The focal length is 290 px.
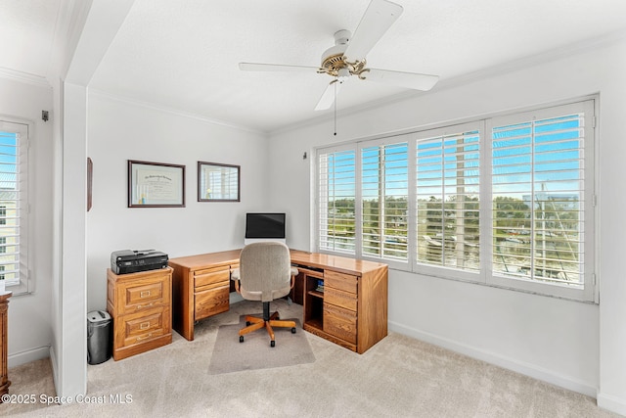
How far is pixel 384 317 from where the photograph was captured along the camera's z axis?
3.08 meters

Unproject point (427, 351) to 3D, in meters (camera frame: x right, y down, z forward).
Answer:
(1.08, 1.35, 2.74)

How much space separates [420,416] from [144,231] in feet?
10.3

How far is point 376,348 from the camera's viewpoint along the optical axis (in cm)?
283

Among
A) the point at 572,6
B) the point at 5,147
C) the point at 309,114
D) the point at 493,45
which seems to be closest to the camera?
the point at 572,6

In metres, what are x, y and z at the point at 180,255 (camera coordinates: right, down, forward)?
(-1.63, 0.58, 3.58)

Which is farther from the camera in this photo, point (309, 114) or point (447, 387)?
point (309, 114)

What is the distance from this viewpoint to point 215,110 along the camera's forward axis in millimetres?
3523

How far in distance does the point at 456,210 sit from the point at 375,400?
1.76 m

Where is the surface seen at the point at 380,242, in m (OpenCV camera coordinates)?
(0.77, 0.38, 3.33)

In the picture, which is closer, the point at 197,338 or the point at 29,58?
the point at 29,58

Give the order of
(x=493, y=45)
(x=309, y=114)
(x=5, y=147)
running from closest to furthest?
(x=493, y=45), (x=5, y=147), (x=309, y=114)

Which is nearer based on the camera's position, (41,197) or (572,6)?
(572,6)

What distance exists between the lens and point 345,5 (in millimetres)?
1646

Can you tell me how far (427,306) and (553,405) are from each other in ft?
3.66

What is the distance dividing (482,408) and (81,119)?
3.44 metres

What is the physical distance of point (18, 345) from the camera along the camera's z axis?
2.51 meters

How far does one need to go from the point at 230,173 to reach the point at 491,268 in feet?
10.8

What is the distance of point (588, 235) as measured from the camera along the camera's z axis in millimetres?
2107

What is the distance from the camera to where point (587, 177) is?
2.10 metres

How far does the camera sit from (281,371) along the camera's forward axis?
2.42 metres

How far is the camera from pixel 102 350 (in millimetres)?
2510

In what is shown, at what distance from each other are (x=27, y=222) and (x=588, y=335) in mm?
4597
